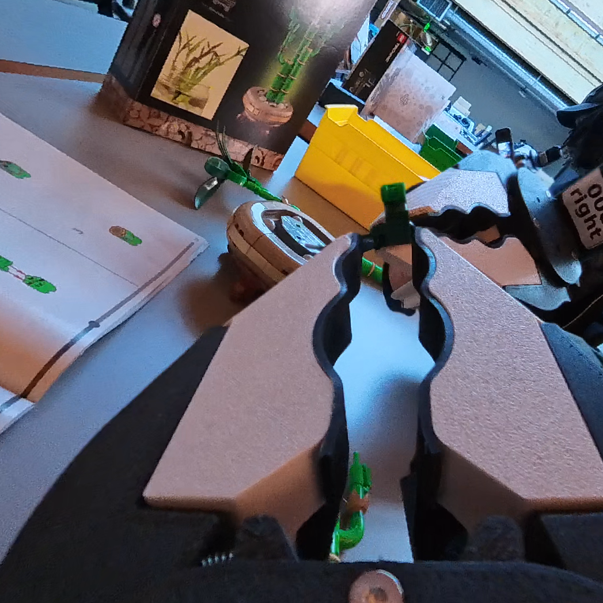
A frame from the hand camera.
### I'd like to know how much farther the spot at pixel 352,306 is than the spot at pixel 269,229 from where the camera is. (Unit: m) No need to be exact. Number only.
0.09

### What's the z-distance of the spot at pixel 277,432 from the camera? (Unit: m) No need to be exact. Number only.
0.08

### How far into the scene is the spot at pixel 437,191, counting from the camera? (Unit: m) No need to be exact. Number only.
0.19

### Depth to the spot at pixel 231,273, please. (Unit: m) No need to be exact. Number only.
0.37

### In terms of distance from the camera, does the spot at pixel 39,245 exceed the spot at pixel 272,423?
Yes

